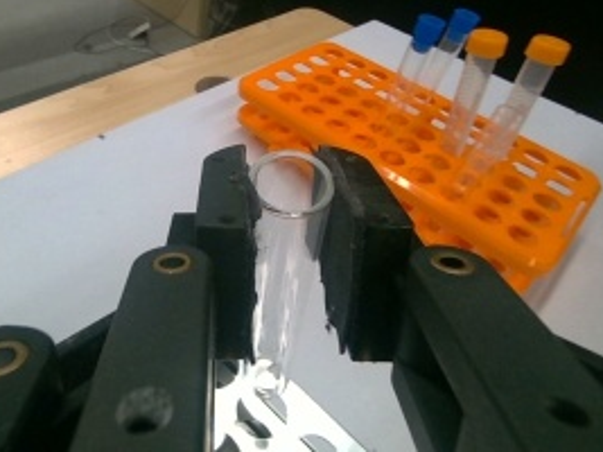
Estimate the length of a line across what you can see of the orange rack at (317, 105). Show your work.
Physical span: about 24.3 cm
Edge pixels: (253, 72), (571, 239)
Span in pixels = sqrt((571 - 253)^2 + (239 - 72)^2) = 359 px
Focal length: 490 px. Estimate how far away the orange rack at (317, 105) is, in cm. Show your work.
Distance from the camera = focal length * physical span / span in pixels = 490 * 24.3 / 359 = 33.2 cm
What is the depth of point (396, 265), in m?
0.079
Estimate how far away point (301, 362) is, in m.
0.266
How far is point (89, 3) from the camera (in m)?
2.120
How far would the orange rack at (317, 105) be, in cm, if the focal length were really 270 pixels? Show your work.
Distance from the camera = focal length * physical span / span in pixels = 270 * 24.3 / 359 = 18.3 cm
